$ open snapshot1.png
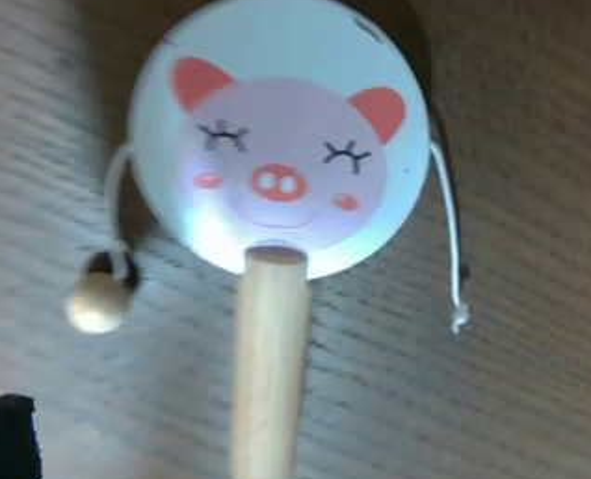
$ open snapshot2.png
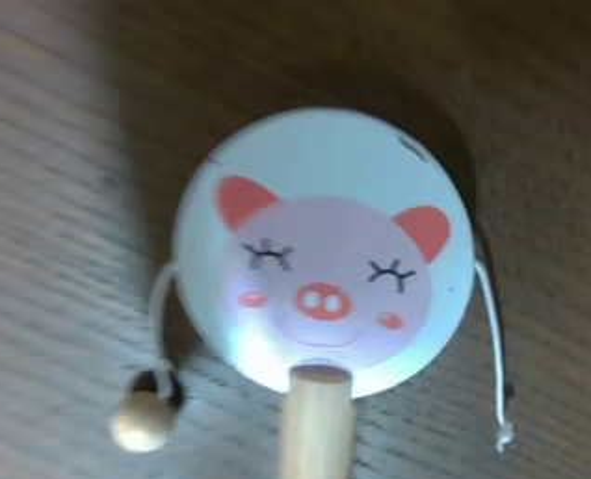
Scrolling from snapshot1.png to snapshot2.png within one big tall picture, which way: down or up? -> up
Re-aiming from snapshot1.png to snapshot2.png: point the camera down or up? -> up
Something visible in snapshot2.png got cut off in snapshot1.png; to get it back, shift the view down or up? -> up
